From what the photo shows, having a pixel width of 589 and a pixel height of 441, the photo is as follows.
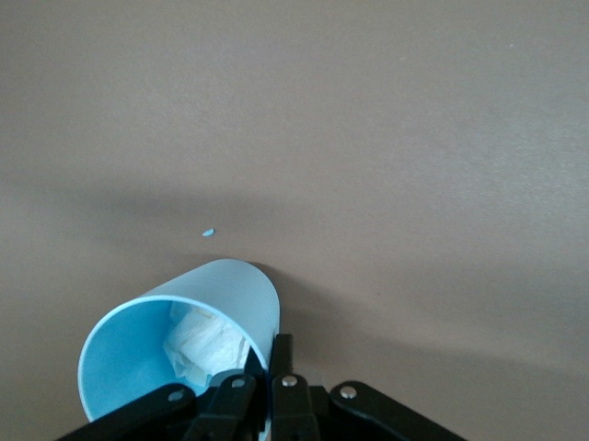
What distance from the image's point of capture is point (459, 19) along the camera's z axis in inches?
7.12

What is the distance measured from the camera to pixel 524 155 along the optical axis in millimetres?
183

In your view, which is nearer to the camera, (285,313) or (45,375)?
(285,313)

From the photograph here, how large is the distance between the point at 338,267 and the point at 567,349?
0.131 m

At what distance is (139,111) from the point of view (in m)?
0.206

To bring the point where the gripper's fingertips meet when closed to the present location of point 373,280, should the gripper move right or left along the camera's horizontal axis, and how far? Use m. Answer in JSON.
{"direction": "right", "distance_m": 0.054}

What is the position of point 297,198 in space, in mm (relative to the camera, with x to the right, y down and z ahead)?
(0, -13, 199)

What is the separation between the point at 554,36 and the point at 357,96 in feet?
0.329

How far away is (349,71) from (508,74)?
0.081 m

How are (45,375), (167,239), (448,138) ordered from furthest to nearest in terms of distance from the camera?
(45,375) → (167,239) → (448,138)

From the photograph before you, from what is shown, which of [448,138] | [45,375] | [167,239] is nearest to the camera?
[448,138]

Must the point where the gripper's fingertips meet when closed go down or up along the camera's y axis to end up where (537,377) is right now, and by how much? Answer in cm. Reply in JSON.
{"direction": "down", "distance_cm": 2.6}

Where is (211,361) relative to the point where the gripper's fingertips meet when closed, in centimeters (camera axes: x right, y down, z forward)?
(-3.4, 1.4, 2.3)

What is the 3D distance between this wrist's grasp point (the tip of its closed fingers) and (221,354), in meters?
0.039

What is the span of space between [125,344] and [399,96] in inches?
7.16

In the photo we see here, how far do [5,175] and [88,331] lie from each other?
112mm

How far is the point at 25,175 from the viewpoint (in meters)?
0.222

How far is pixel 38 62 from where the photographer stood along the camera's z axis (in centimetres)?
21.2

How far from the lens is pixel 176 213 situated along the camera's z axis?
209mm

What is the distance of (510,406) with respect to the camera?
19.7cm

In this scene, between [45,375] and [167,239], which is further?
[45,375]

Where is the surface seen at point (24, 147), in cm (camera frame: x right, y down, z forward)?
(-17.0, -4.7, 22.0)

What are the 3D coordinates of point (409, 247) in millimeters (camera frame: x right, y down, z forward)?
(62, 14, 195)

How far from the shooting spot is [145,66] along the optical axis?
0.203m

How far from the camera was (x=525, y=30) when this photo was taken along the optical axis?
0.178 m

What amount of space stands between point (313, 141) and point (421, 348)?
5.17 inches
